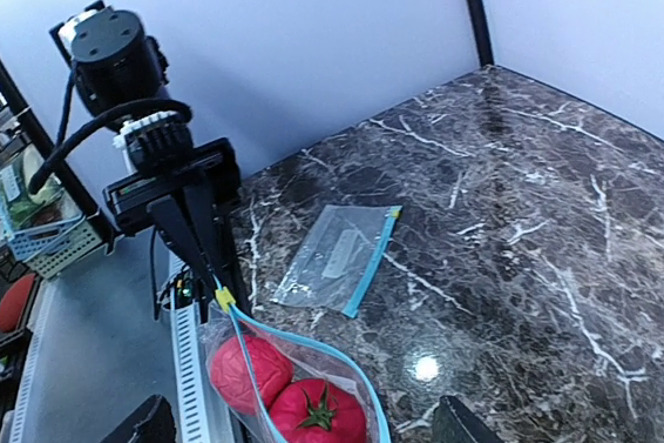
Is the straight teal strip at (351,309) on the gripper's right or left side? right
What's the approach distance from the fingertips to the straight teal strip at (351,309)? approx. 327 millimetres
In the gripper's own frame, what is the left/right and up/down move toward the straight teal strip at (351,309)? 59 millimetres to the right, 226 millimetres down
